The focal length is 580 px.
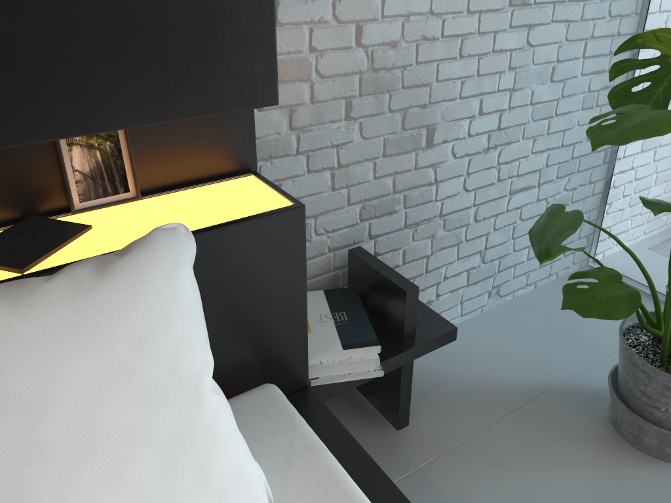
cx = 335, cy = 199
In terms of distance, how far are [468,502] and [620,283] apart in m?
0.68

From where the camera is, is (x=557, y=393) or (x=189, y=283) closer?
(x=189, y=283)

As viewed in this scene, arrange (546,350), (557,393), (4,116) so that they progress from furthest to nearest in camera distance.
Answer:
(546,350)
(557,393)
(4,116)

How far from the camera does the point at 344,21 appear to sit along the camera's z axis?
1347 mm

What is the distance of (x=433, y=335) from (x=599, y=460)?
1.78ft

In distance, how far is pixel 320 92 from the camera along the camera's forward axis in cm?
138

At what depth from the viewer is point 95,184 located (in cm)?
106

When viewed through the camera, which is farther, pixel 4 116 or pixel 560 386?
pixel 560 386

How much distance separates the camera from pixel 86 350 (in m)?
0.73

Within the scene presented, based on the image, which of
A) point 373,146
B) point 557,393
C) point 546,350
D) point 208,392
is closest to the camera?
point 208,392

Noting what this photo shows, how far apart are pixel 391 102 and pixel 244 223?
64 cm

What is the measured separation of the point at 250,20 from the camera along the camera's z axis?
102 cm

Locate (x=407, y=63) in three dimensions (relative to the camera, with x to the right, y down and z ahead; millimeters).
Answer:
(187, -352, 1497)

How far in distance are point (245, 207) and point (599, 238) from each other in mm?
1771

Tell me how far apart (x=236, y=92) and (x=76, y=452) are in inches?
24.7

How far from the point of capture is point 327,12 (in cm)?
131

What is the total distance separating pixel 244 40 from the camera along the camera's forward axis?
1.03 meters

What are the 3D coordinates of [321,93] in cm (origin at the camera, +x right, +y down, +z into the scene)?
(-3, -25, 138)

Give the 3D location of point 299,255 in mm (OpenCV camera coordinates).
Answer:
(-69, 109, 1125)

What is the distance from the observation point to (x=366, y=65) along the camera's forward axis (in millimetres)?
1425

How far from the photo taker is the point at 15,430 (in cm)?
67

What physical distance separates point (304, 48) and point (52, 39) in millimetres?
582

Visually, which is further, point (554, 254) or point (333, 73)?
point (554, 254)
